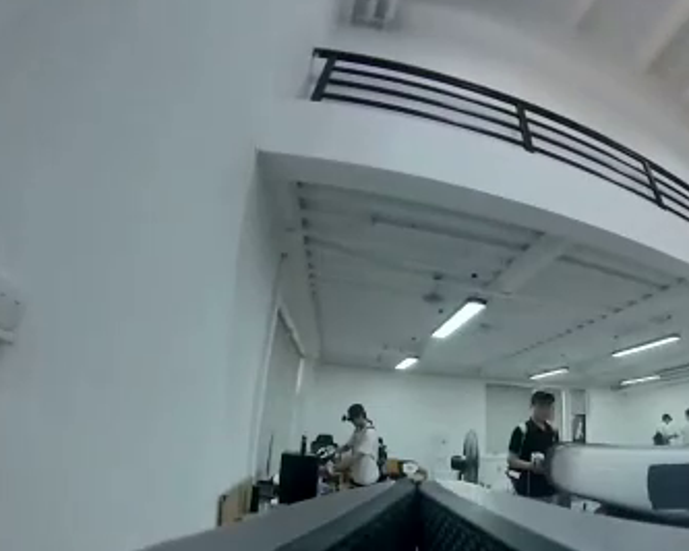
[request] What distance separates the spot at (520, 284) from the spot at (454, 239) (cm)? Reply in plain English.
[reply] Measured point to point, the spot at (520, 284) and the spot at (454, 239) are 82 centimeters apart.
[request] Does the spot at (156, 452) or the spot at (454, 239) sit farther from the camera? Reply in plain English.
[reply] As for the spot at (156, 452) and the spot at (454, 239), the farther away is the spot at (454, 239).
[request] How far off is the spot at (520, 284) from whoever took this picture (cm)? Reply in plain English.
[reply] From where the picture was taken, the spot at (520, 284) is about 255 centimeters away.
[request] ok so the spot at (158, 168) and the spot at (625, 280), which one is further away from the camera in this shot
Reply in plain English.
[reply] In terms of distance to the camera, between the spot at (158, 168) and the spot at (625, 280) the larger belongs to the spot at (625, 280).
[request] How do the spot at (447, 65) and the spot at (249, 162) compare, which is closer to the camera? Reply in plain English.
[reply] Of the spot at (447, 65) and the spot at (249, 162), the lower depth value goes to the spot at (249, 162).
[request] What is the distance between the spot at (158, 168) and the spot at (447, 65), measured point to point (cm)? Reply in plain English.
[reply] A string stretched from the spot at (158, 168) to the spot at (447, 65) would measure 263 centimeters.
